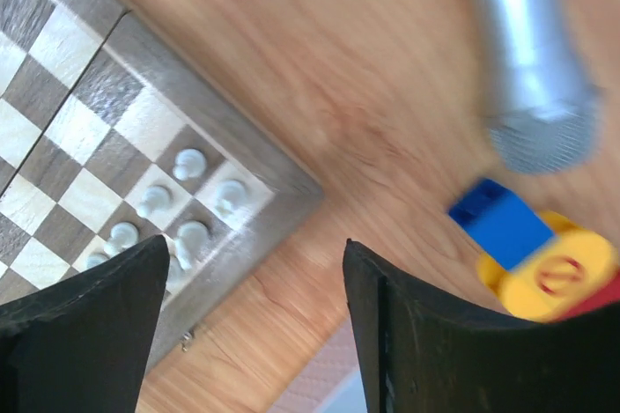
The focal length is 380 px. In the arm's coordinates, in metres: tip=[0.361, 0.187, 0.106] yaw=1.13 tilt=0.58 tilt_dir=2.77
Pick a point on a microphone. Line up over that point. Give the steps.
Microphone: at (543, 100)
Spot straight below the gripper: (266, 194)
Gap right in the picture ≈ 0.130 m
Gap up in the picture ≈ 0.052 m
Picture right, in the arm's axes = (cos(yaw), sin(yaw)) = (cos(1.13), sin(1.13)) = (0.427, 0.904)
Picture up, in the arm's axes = (-sin(yaw), cos(yaw)) = (-0.904, 0.427)
Move = gap right × picture right + gap up × picture up = 0.130 × (0.427, 0.904) + 0.052 × (-0.904, 0.427) = (0.009, 0.140) m
Goal = tip + move = (0.361, 0.187) + (0.009, 0.140) = (0.370, 0.327) m
Distance to move = √(0.009² + 0.140²) = 0.140 m
Already lined up (within 0.02 m)? 0.140 ≥ 0.02, so no
